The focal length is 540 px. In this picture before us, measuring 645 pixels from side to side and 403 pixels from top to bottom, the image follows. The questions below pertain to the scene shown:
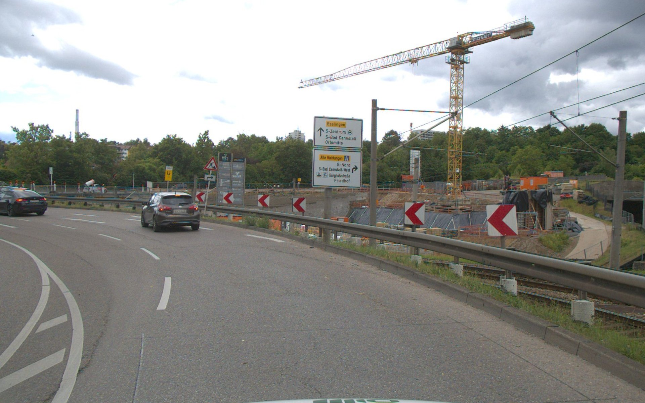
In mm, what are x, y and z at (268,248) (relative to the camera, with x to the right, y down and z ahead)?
(-1751, 1408, 16057)

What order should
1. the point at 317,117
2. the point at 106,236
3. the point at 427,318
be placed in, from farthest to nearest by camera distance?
the point at 106,236 > the point at 317,117 > the point at 427,318

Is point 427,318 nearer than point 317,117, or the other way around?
point 427,318

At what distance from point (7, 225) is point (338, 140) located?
681 inches

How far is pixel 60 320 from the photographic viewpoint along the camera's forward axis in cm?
692

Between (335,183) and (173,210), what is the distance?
6.84 m

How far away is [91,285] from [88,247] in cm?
752

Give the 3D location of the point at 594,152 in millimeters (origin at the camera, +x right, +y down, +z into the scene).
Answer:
(10016, -1639, 20407)

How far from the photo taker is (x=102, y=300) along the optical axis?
827 cm

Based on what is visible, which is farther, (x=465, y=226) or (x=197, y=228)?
(x=465, y=226)

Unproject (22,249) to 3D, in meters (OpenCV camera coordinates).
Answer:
(-9.13, 1.44, 16.21)

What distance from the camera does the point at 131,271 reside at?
11.1m

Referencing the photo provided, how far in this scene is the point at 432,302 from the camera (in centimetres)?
776

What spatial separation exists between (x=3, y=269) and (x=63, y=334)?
671 cm

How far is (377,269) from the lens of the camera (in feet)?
37.9

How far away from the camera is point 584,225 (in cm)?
7707

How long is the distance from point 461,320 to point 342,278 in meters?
3.72

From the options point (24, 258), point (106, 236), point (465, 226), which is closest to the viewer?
point (24, 258)

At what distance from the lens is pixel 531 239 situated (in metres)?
58.9

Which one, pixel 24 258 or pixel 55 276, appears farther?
pixel 24 258

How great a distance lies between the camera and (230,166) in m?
28.5

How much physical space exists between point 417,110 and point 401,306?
12869 mm

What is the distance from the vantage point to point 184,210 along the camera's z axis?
2117 cm
